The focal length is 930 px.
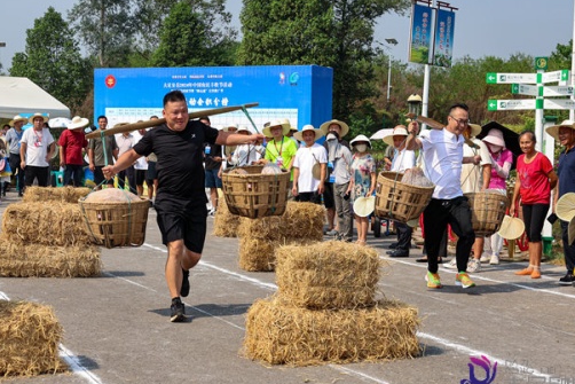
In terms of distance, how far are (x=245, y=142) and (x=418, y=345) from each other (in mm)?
2643

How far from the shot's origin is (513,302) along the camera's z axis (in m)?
10.6

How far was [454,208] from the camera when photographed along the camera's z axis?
1092 centimetres

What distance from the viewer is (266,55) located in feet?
166

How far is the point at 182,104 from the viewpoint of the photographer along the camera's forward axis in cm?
890

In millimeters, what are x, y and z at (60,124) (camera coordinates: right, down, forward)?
(-8276, -2460, 33841)

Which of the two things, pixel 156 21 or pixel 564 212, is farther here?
pixel 156 21

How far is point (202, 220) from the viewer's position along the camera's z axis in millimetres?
9032

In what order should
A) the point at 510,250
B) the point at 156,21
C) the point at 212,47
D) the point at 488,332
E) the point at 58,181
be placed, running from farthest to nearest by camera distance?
the point at 156,21, the point at 212,47, the point at 58,181, the point at 510,250, the point at 488,332

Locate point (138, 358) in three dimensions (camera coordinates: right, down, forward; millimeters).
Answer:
(-1164, 1293, 7242)

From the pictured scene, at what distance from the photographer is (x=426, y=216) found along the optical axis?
11.0 meters

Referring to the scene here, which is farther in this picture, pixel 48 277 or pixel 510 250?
pixel 510 250

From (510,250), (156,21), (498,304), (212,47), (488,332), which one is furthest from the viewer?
(156,21)

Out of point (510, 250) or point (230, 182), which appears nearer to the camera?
point (230, 182)

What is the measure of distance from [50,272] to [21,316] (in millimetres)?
4934

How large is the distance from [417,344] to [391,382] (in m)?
0.94

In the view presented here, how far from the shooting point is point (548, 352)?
25.9 ft

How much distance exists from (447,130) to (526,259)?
4409mm

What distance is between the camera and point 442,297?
1069 centimetres

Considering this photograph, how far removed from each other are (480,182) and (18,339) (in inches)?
331

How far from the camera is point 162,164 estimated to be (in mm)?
8928

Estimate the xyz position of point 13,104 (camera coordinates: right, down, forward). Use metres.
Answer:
(-10.14, -3.22, 34.36)

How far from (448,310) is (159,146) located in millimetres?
3501
